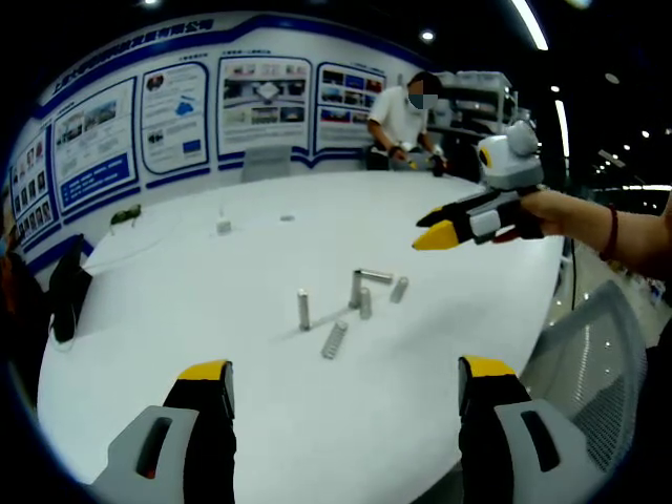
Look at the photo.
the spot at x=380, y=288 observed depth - 34.8 cm
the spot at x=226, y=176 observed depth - 186.9 cm
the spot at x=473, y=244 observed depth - 51.1 cm
